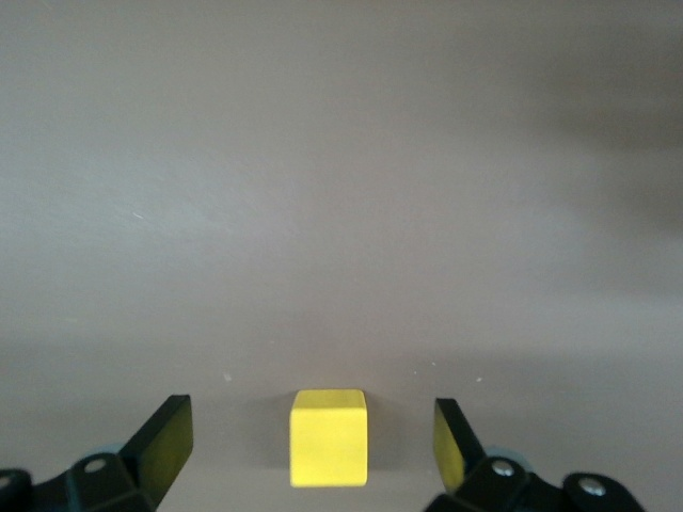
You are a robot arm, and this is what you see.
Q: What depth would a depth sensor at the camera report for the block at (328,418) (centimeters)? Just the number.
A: 26.7
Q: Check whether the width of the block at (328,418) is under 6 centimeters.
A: yes
